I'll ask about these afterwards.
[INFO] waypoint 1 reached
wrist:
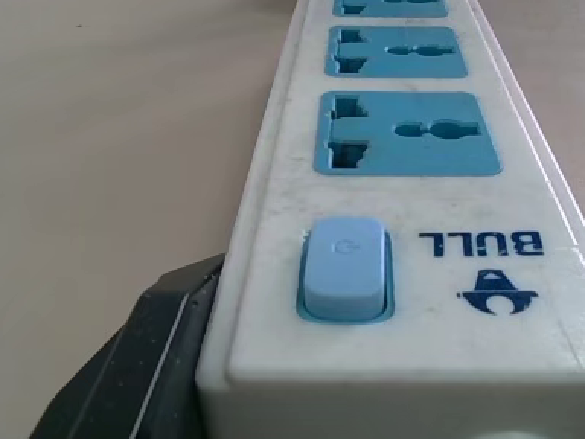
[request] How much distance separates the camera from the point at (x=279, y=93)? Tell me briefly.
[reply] Relative to the camera, the point at (x=279, y=93) sits at a depth of 0.142 m.
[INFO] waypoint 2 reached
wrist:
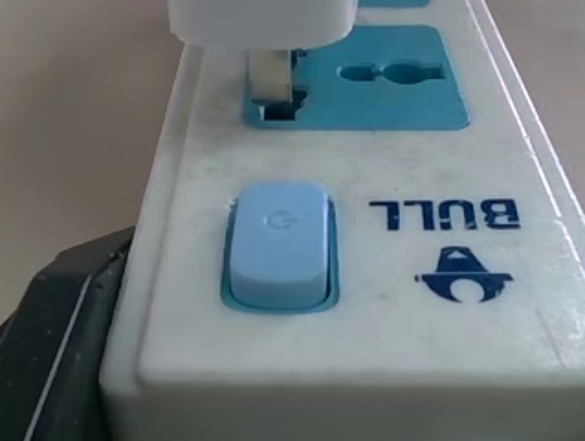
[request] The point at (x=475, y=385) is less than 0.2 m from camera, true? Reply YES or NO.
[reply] YES.
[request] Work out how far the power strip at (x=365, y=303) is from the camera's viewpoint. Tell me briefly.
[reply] From where the picture was taken, the power strip at (x=365, y=303) is about 0.080 m away.
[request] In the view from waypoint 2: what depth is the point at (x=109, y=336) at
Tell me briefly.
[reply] Along the camera's viewing axis, the point at (x=109, y=336) is 0.078 m out.
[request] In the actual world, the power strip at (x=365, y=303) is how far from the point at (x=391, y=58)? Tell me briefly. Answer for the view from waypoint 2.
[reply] Between the power strip at (x=365, y=303) and the point at (x=391, y=58), the distance is 0.056 m.
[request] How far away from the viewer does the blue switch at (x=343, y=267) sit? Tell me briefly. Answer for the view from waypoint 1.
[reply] From the lens, the blue switch at (x=343, y=267) is about 0.081 m away.
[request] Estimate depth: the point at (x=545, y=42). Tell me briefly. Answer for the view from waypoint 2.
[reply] The camera sees the point at (x=545, y=42) at a depth of 0.201 m.
